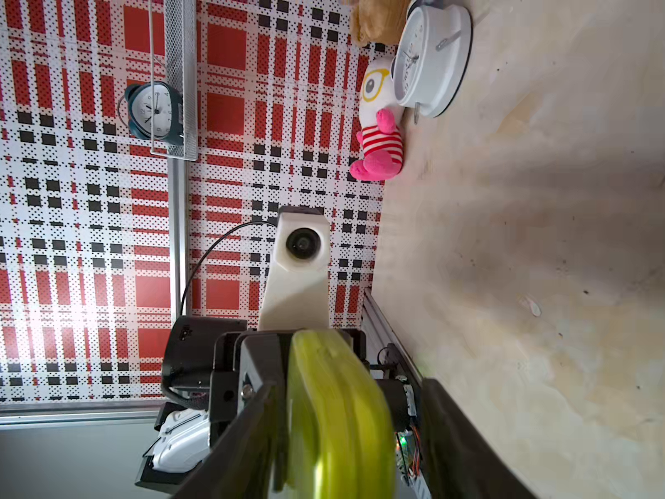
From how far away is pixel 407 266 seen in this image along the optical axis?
1.458 feet

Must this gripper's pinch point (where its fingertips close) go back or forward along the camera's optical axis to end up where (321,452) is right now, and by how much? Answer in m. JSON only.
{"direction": "back", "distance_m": 0.022}

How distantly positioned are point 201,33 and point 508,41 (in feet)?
1.786

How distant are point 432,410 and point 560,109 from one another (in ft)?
0.720

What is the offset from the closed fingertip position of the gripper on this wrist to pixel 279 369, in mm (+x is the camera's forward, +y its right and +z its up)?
(44, -31, -6)

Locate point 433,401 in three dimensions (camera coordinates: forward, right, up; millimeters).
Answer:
(86, 32, -44)

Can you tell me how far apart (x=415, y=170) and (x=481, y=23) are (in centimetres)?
18.4

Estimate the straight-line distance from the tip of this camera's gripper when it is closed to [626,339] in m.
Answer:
0.163

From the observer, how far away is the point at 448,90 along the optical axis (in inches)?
12.79

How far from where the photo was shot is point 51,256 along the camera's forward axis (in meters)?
0.584

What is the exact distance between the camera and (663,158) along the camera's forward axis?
132 mm

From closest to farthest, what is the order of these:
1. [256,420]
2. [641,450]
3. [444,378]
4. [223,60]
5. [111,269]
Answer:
[256,420], [641,450], [444,378], [223,60], [111,269]

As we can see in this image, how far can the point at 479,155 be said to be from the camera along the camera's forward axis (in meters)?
0.278

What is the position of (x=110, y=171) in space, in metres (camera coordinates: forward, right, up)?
(0.564, -0.432, 0.142)

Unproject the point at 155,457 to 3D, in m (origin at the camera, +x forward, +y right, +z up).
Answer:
(0.365, -0.221, -0.244)

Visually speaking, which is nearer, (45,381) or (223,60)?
(223,60)

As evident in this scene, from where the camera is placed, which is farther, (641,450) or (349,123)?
(349,123)

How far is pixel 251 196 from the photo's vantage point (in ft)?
1.990

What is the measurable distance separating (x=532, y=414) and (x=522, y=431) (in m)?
0.018

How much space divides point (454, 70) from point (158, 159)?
54.6 centimetres

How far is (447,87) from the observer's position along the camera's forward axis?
32.3cm

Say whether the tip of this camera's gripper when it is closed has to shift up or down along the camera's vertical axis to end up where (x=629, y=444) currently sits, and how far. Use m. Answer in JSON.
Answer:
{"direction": "down", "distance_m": 0.047}

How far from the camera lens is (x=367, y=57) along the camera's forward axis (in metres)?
0.589

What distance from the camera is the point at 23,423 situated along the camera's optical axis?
2.073ft

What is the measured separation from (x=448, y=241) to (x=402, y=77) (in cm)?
23.3

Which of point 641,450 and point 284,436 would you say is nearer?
point 284,436

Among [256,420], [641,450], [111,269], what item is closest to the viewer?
[256,420]
